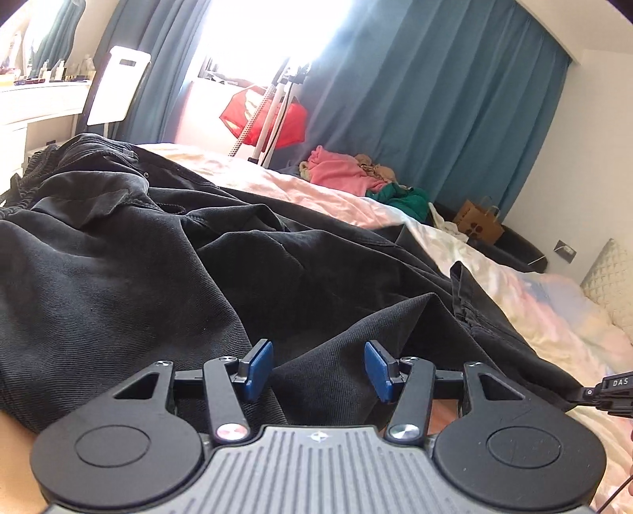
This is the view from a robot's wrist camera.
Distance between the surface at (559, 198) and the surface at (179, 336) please 87.2 inches
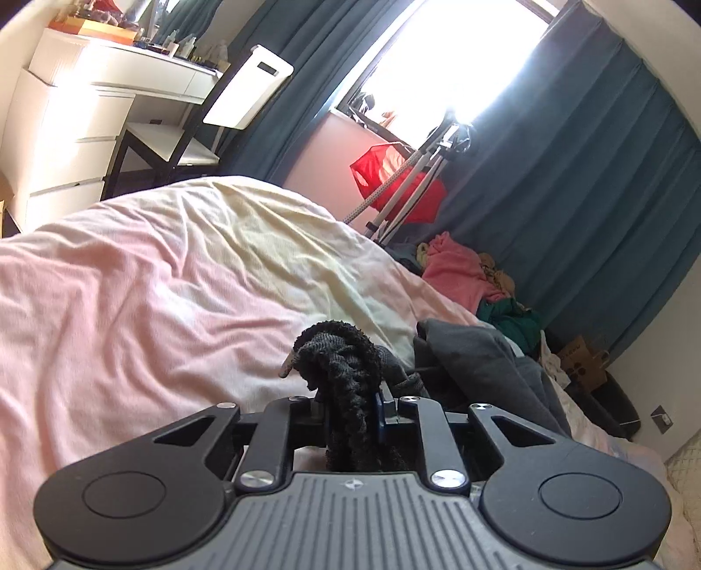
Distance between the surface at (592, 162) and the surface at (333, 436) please 79.5 inches
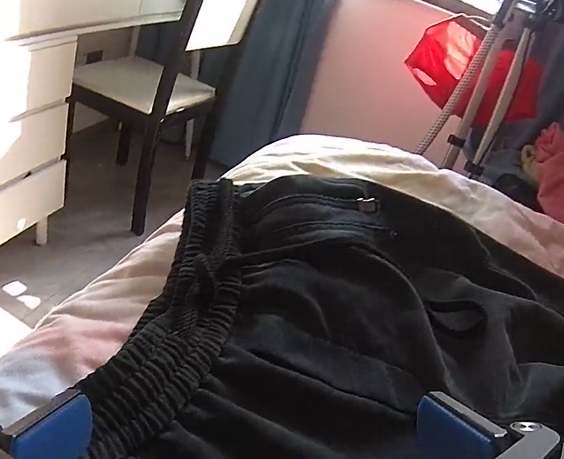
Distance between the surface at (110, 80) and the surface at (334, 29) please 35.0 inches
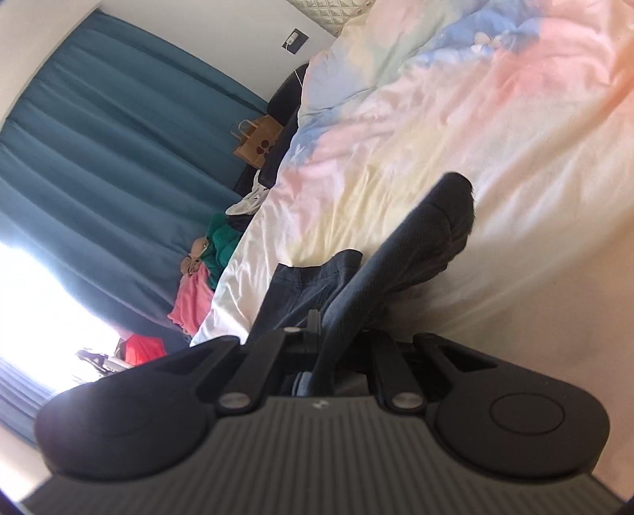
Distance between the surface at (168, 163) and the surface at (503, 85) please 70.5 inches
